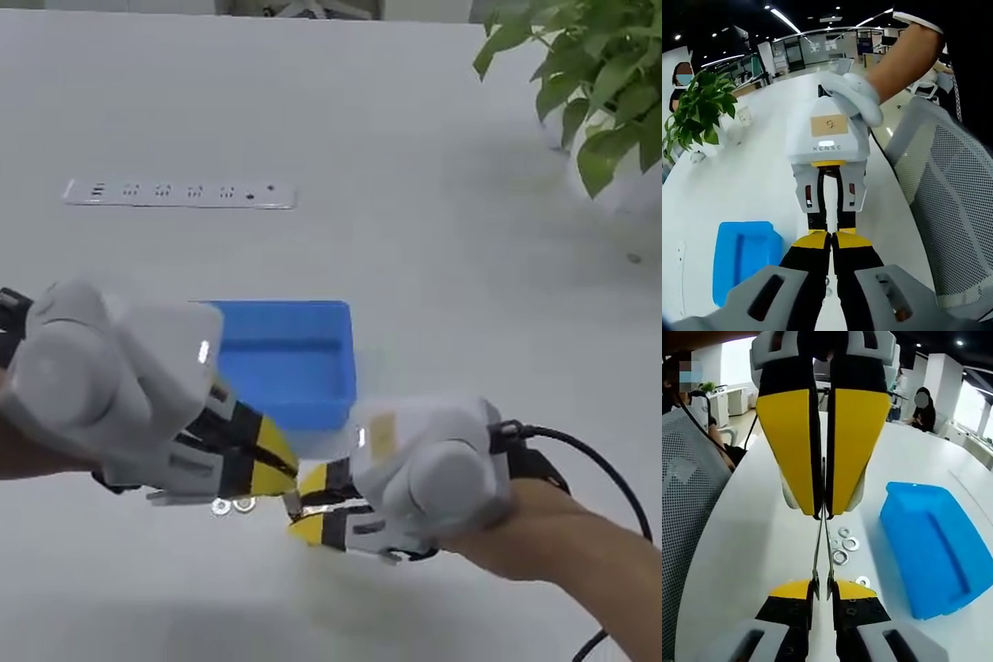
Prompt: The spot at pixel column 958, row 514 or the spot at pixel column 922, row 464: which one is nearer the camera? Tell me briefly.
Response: That's the spot at pixel column 958, row 514.

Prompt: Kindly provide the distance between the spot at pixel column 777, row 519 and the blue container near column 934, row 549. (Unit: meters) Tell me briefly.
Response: Looks like 0.217m.

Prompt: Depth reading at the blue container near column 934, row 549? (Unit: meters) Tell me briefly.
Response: Maybe 0.190m.

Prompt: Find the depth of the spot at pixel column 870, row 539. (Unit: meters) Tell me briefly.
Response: It's about 0.198m away.

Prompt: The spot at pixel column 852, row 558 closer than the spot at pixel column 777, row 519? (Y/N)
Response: Y

